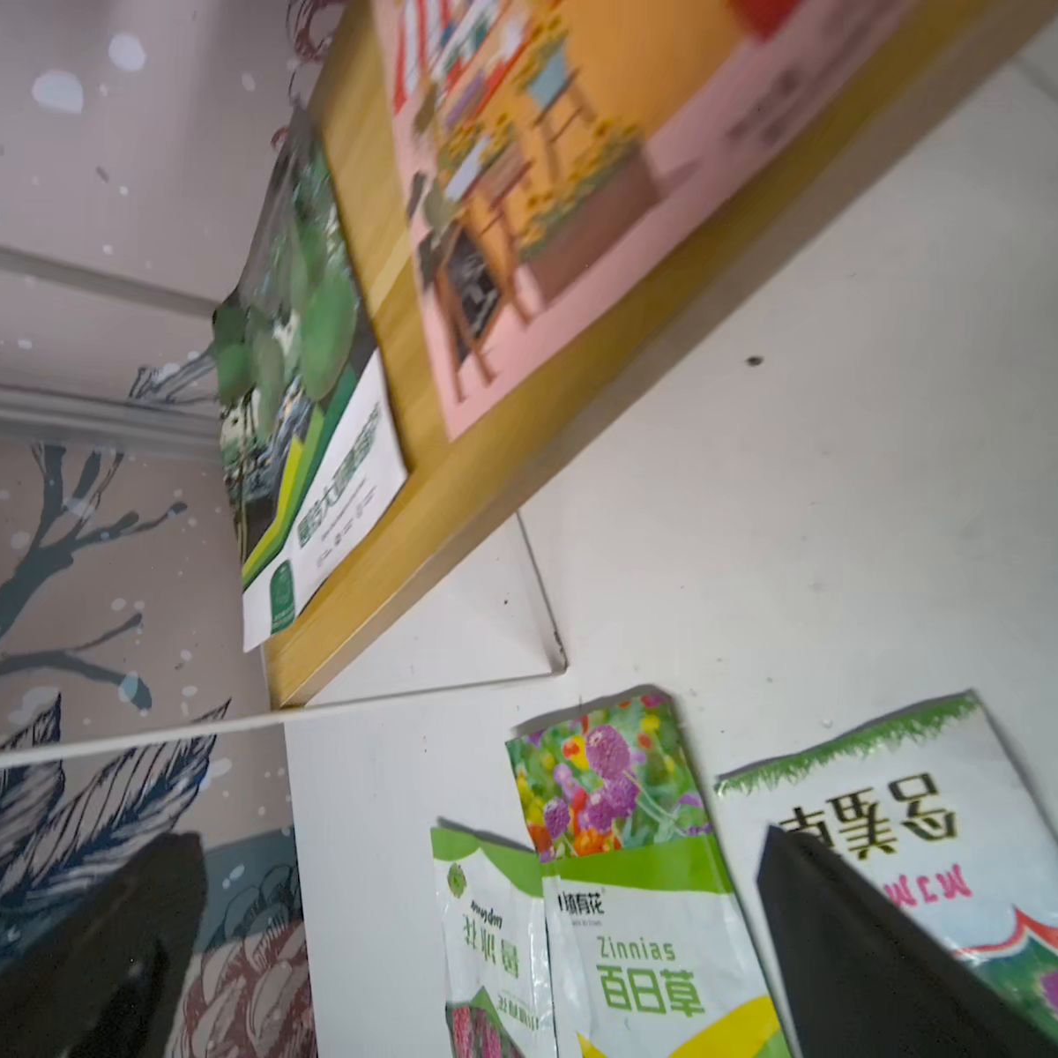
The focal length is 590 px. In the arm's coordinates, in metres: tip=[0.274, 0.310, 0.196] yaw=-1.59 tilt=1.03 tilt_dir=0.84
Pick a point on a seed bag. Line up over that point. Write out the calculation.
Seed bag: pixel (661, 989)
Going straight down, the gripper lands at: (895, 725)
Offset right in the picture ≈ -0.097 m
Offset up in the picture ≈ -0.121 m
Picture right, in the arm's axes = (cos(yaw), sin(yaw)) = (cos(-1.59), sin(-1.59)) = (-0.019, -1.000)
Picture up, in the arm's axes = (-sin(yaw), cos(yaw)) = (1.000, -0.019)
Move = offset right · picture right + offset up · picture up = -0.097 · (-0.019, -1.000) + (-0.121) · (1.000, -0.019) = (-0.119, 0.099) m
New position = tip + move = (0.274, 0.310) + (-0.119, 0.099) = (0.155, 0.409) m
Distance to move = √((-0.119)² + 0.099²) = 0.155 m
Lined up to begin with (within 0.02 m)? 0.155 ≥ 0.02, so no
